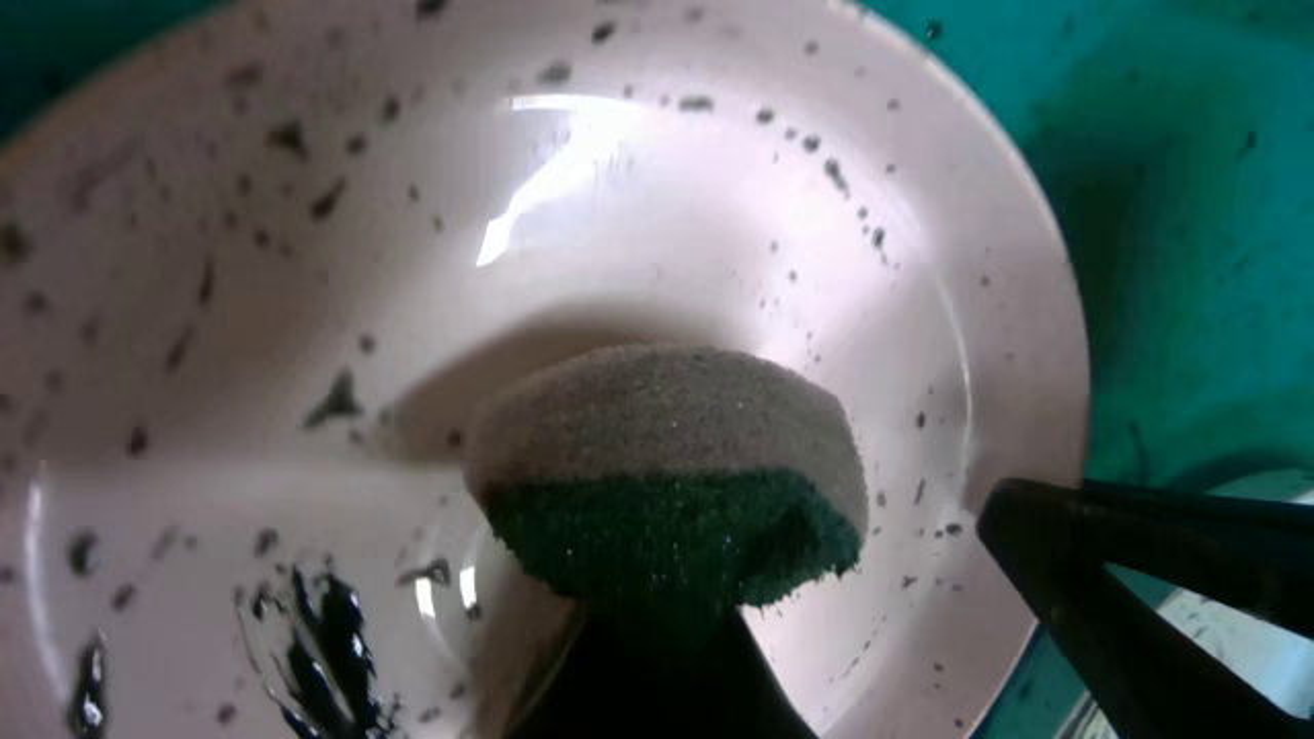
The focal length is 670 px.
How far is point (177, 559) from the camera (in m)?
0.09
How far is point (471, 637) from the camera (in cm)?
11.0
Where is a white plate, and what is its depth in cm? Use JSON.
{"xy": [596, 202], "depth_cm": 10.0}
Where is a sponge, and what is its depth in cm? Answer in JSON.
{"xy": [664, 464], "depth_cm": 7.8}
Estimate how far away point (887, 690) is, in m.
0.15
